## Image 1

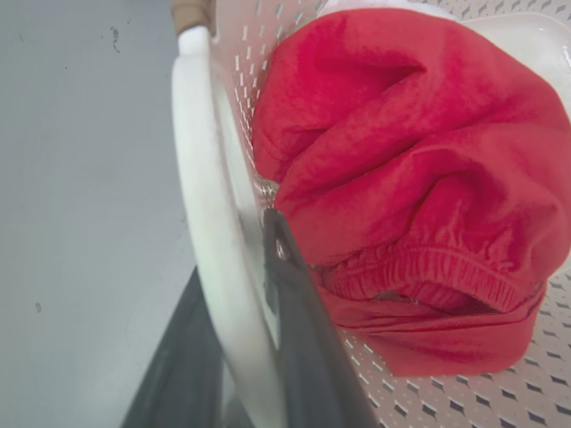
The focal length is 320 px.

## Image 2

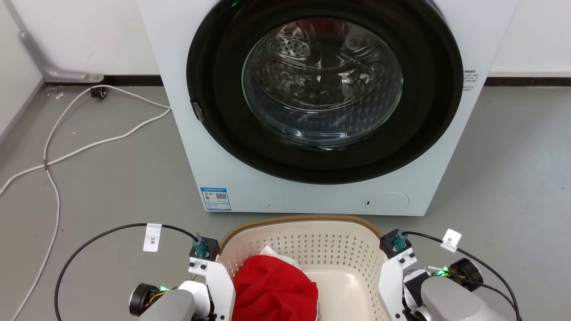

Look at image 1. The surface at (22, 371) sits 42.0 centimeters from the camera.
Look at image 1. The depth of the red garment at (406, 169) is 16.8 centimeters.
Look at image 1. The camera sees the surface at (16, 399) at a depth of 41.8 centimeters.
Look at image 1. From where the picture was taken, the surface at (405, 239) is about 17.6 centimeters away.
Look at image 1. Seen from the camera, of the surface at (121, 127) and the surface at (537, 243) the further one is the surface at (121, 127).
